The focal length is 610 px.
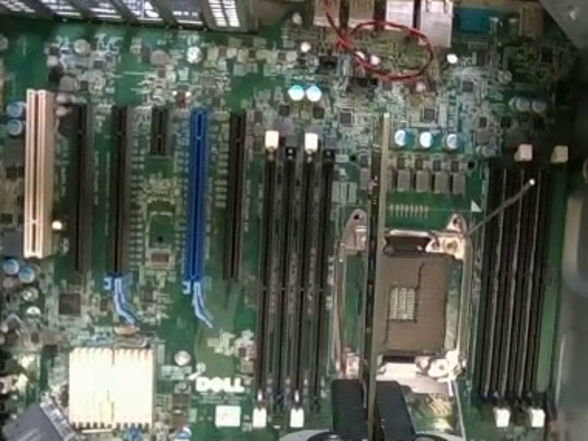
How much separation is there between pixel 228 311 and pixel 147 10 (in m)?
0.162

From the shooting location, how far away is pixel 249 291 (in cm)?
33.8

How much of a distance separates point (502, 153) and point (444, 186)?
0.039 m

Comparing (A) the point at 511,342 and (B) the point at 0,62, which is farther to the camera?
(A) the point at 511,342

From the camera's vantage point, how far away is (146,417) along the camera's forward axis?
0.337 m

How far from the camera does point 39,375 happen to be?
33.5 centimetres

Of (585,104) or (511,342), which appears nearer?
(585,104)

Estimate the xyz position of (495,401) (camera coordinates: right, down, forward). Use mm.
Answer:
(117, 105, 347)

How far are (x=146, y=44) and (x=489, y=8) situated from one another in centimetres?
18.6

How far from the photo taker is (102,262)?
33.3 centimetres

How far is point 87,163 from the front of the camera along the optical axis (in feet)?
1.076

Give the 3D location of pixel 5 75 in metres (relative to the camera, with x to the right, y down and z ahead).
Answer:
(-0.152, -0.077, 0.325)

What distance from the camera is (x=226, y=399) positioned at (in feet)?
1.119

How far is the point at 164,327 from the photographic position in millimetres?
337

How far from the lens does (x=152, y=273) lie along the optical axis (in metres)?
0.335

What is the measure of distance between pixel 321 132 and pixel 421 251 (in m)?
0.087

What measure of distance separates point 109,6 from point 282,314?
18.1 centimetres

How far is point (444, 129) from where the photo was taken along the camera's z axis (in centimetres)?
33.6

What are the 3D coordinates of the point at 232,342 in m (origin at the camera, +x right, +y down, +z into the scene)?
(-0.034, 0.068, 0.339)

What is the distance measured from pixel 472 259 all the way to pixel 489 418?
94mm
